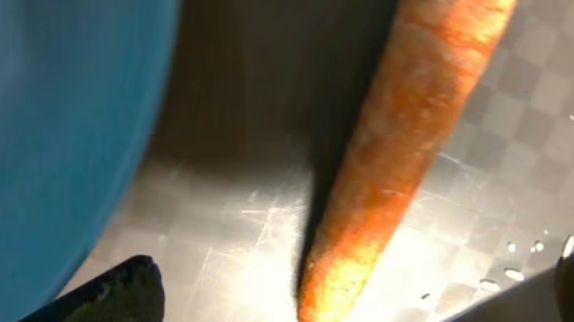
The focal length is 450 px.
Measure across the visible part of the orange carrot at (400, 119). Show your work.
Physical size ~ 2.2 cm
Edges: (365, 104), (445, 138)
Size in the image = sqrt((445 - 365)**2 + (138 - 104)**2) = 87 px
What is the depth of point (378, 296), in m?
0.14
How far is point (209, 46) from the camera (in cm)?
12.1
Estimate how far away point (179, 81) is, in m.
0.12
